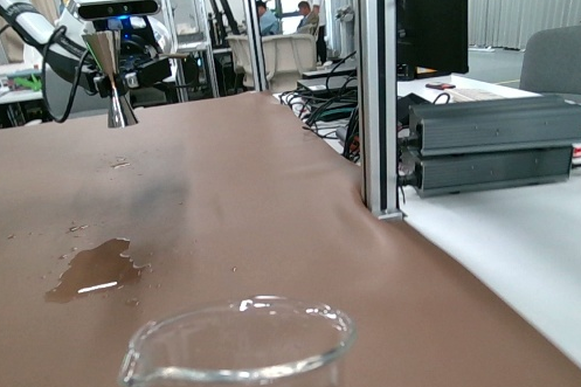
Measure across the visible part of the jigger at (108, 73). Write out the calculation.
Actual size ≈ 12.8 cm
Edge pixels: (100, 32), (120, 126)
Apparent size = √((120 − 100)² + (126 − 32)²) = 96 px
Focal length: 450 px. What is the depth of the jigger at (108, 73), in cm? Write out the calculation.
Distance = focal length × actual size / apparent size = 450 × 12.8 / 96 = 60.0 cm
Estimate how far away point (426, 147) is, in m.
0.69
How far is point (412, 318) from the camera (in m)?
0.44
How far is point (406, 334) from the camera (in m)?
0.42
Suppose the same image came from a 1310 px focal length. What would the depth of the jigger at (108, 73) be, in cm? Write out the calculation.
Distance = focal length × actual size / apparent size = 1310 × 12.8 / 96 = 174.7 cm
